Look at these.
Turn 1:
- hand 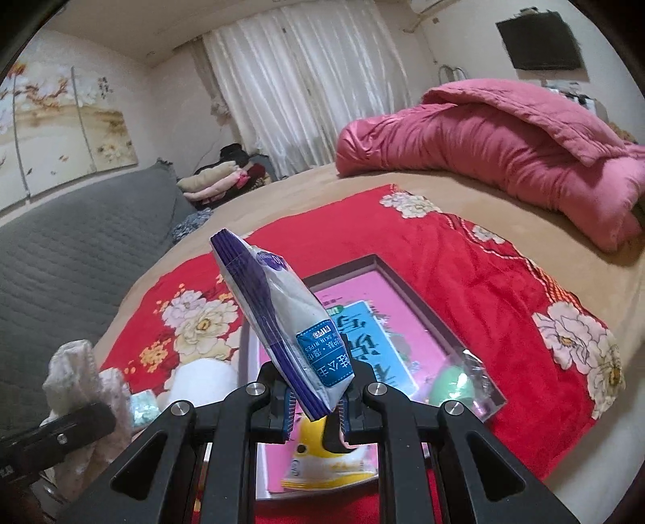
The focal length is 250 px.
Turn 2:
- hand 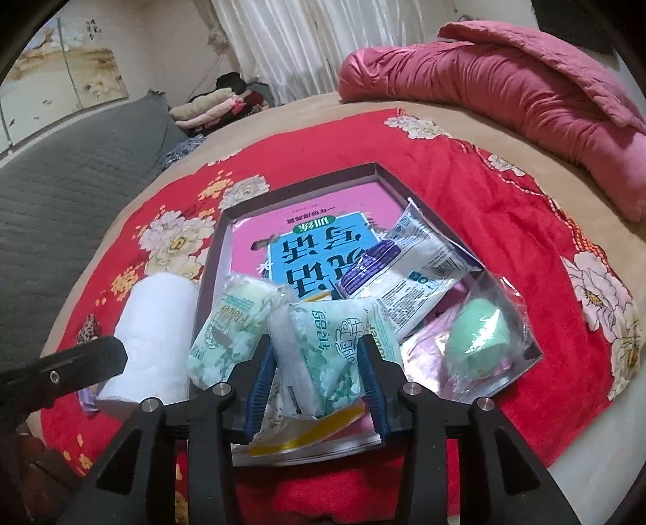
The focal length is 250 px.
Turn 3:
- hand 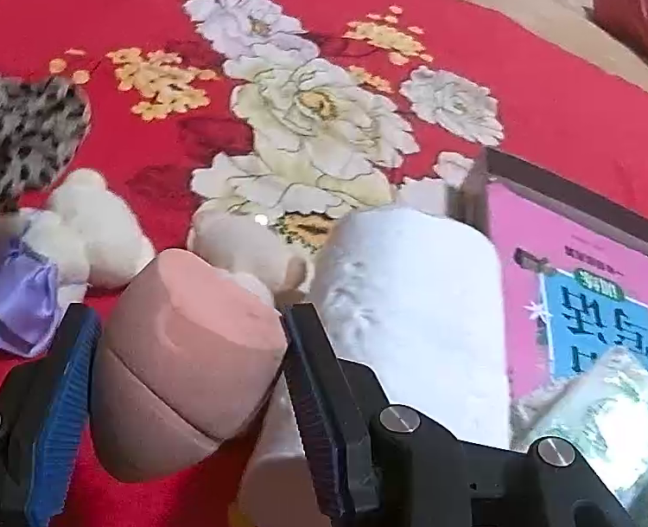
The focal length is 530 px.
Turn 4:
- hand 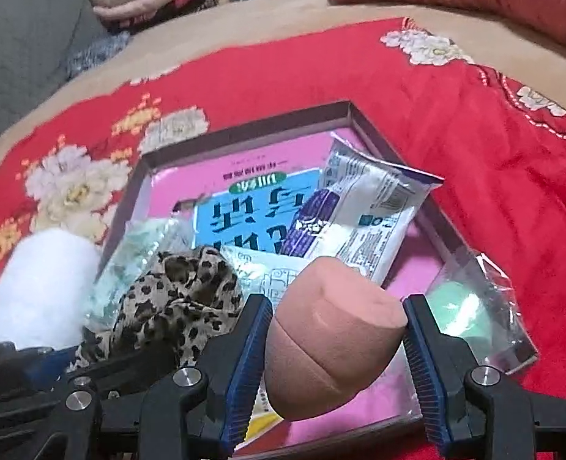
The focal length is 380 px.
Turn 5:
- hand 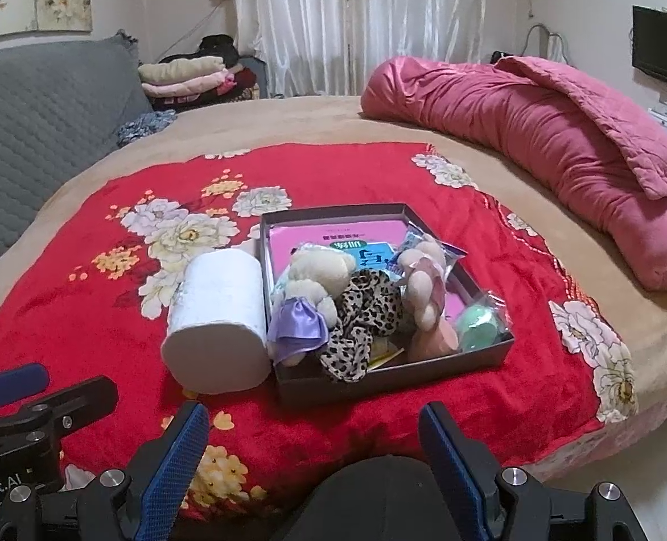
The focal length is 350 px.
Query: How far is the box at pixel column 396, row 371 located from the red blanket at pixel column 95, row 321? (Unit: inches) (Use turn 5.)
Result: 14.2
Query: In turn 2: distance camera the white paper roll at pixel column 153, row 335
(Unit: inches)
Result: 5.8
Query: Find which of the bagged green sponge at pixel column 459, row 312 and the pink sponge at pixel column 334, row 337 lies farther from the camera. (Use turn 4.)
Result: bagged green sponge
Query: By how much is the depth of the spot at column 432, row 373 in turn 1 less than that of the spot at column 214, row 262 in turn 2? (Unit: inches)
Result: 1.4
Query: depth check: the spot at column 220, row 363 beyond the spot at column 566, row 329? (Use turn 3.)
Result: No
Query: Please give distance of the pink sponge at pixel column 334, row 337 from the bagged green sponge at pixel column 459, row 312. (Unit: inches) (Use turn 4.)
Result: 3.4
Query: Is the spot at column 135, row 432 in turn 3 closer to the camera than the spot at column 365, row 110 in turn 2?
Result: Yes
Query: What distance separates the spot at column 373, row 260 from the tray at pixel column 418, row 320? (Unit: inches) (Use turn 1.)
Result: 5.6
